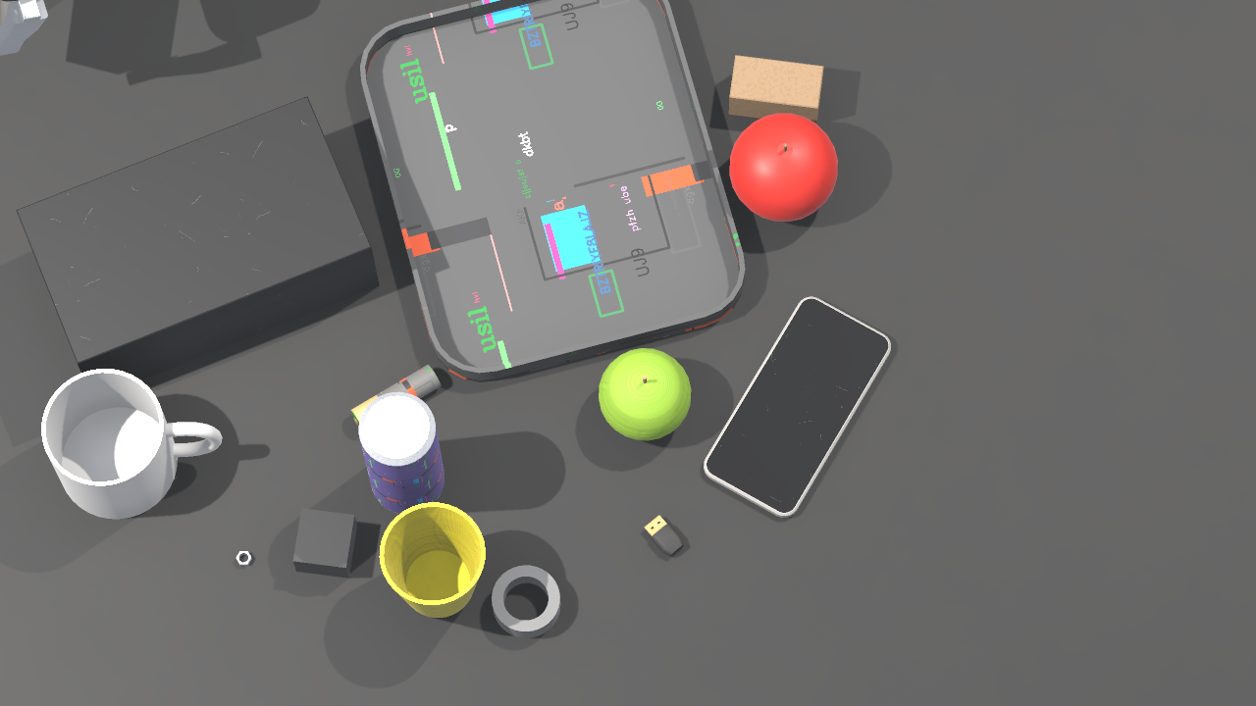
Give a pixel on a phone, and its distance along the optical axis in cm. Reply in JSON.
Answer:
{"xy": [797, 407], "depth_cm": 304.0}

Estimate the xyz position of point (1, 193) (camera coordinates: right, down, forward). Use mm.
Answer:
(-459, -117, 3102)

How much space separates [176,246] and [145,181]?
0.054 m

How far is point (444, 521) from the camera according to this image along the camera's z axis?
2964 millimetres

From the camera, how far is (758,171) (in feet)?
9.947

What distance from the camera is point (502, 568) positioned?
3.014 metres

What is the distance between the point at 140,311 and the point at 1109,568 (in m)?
0.709

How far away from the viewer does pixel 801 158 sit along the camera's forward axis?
9.941 ft

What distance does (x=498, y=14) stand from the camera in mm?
3138

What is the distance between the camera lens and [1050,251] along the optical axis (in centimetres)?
308.2

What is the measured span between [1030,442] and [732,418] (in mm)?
215

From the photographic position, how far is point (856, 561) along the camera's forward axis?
9.887 feet

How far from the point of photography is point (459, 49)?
3.130m

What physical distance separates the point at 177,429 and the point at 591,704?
34.9 centimetres

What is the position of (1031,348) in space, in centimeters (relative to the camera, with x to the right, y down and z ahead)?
(29.2, -0.3, 306.0)

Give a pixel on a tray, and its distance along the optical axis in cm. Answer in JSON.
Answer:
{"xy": [550, 180], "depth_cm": 309.8}
